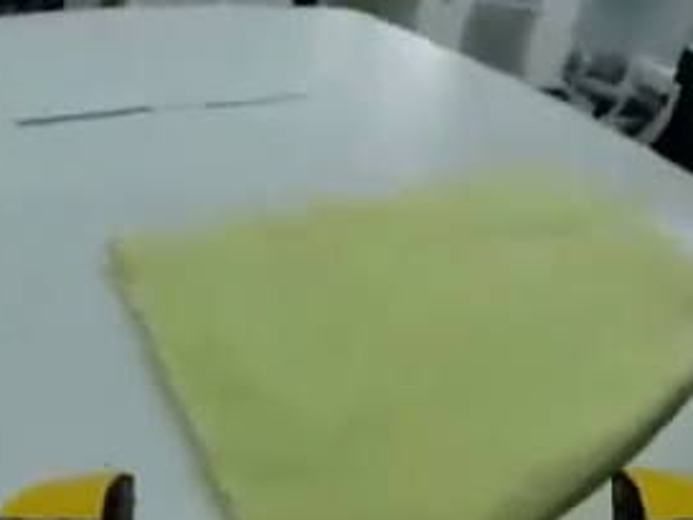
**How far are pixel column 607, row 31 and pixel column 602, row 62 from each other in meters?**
~1.545m

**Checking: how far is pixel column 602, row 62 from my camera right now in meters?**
~2.864m

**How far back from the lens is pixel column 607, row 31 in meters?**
~3.994m

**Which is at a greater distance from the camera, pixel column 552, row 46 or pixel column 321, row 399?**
Pixel column 552, row 46

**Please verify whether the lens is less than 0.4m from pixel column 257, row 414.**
Yes

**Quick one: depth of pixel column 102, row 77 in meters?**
~0.521m

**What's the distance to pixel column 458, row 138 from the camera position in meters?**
~0.515m

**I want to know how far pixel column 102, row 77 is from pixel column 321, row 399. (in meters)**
~0.475m

